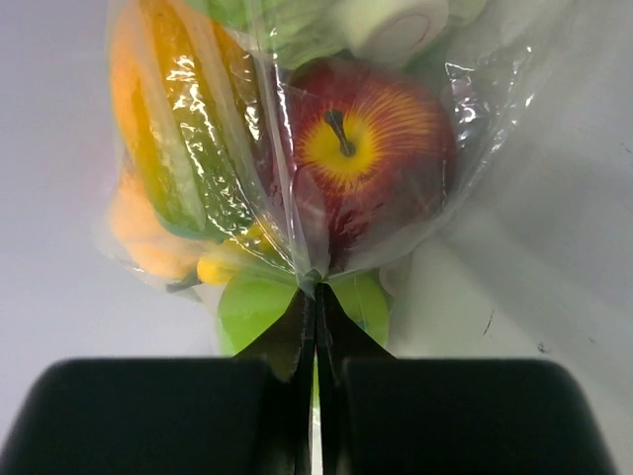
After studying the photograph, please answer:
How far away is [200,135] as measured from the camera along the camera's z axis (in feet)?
0.452

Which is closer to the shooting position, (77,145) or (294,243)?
(294,243)

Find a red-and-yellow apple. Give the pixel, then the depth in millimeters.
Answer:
(371, 148), 137 millimeters

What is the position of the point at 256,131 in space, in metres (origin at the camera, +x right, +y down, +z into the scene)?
(-0.022, -0.039, 0.136)

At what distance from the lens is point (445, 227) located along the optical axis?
17.1 centimetres

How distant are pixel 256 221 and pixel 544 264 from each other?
106 mm

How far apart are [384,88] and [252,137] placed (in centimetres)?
5.0

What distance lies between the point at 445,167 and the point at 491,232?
0.103ft

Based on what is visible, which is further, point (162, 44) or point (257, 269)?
point (257, 269)

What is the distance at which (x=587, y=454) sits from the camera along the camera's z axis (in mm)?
29

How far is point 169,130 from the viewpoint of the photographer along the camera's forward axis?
5.44 inches

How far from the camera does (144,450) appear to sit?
3.0 cm

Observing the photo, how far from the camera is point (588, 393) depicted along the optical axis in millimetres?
125

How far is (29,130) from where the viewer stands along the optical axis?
0.219m

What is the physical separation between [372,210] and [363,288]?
44 mm

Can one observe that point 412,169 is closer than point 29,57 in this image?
Yes

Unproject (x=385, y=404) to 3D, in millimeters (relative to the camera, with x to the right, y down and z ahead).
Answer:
(5, 13, 32)

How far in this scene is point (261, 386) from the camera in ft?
0.113
